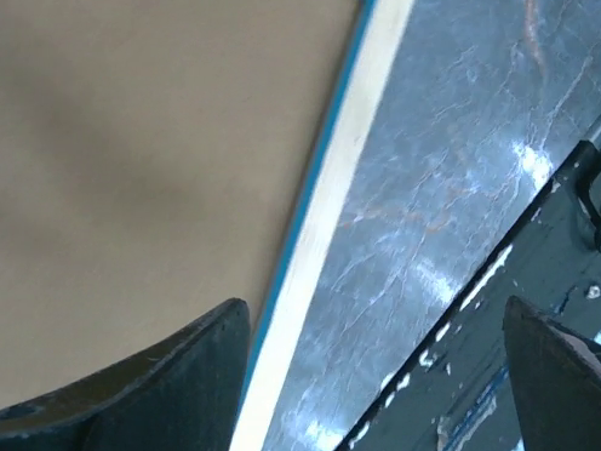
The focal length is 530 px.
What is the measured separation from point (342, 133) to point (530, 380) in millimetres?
128

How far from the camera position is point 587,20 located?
0.851 ft

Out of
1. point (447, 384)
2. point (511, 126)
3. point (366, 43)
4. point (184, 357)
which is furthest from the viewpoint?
point (447, 384)

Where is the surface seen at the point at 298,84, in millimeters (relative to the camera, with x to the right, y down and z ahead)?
(0, -56, 212)

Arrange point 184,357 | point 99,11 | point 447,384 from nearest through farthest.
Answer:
point 184,357 → point 99,11 → point 447,384

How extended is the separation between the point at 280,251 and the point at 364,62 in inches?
3.30

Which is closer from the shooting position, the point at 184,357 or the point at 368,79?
the point at 184,357

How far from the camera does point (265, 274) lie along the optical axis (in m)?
0.23

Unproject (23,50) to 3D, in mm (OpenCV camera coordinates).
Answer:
(-84, -54, 178)

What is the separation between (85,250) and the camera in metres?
0.20

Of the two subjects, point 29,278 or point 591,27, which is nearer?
point 29,278

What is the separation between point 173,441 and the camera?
9.7 centimetres

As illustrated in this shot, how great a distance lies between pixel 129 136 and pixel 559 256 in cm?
23.9

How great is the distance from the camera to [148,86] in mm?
193

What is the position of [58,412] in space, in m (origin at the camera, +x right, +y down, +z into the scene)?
(-0.033, 0.026, 0.077)

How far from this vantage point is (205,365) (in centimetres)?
11.3

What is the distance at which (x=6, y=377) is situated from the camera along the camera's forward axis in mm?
202

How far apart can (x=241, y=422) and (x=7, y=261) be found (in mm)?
112

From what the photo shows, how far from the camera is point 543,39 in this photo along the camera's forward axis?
0.25m

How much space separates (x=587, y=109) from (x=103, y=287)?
0.26 meters

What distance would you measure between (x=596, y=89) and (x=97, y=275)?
266 mm

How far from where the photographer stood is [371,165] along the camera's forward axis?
234 millimetres

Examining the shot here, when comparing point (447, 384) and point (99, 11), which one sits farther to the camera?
point (447, 384)
